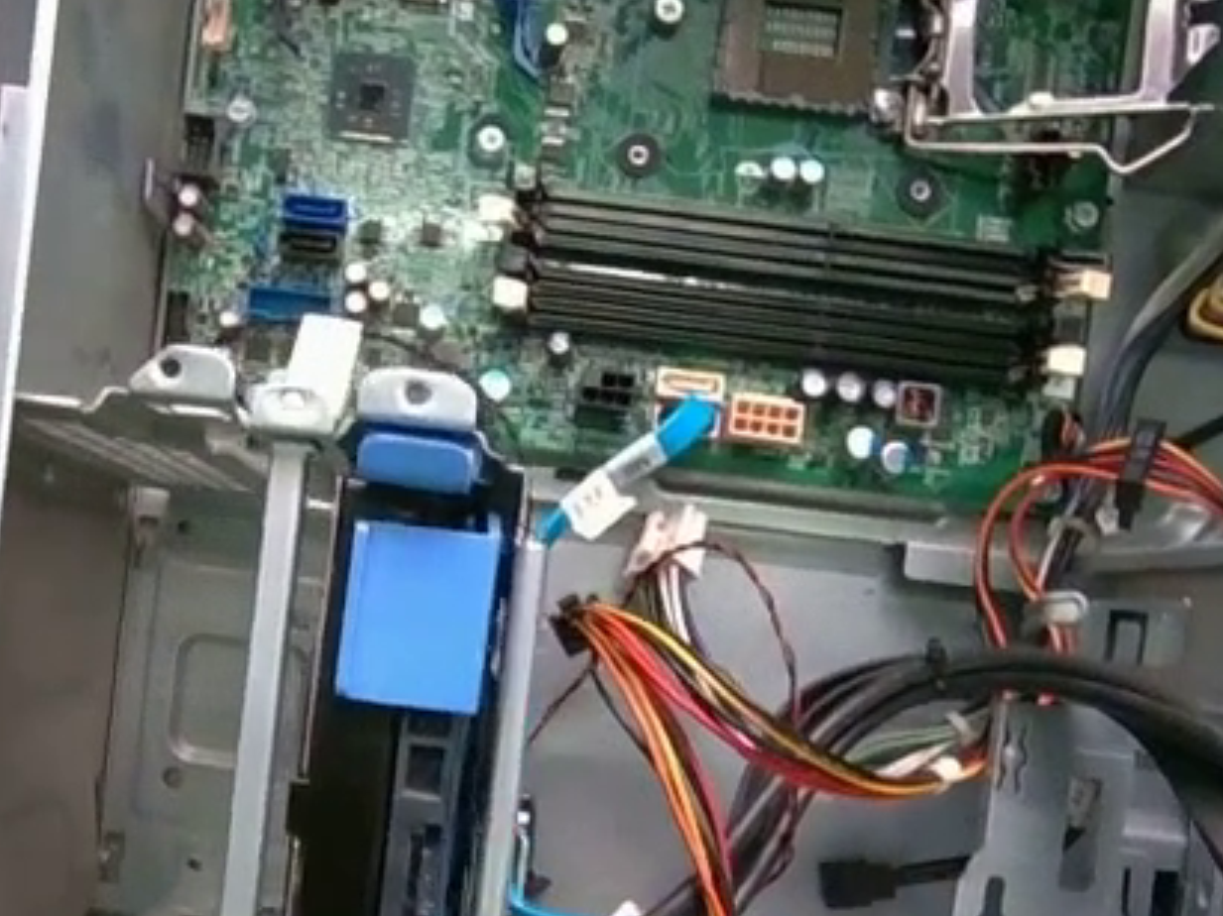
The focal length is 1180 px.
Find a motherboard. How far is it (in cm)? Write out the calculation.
Location: (602, 168)
Endpoints: (183, 144), (1102, 216)
Size in the image = √((1102 - 183)² + (216 - 144)²) = 922 px
Physical size ≈ 24.5 cm
Distance = focal length · physical size / size in the image = 1180 · 24.5 / 922 = 31.4 cm
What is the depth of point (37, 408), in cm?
17.8
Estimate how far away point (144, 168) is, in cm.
29.0
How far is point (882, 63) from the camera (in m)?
0.312
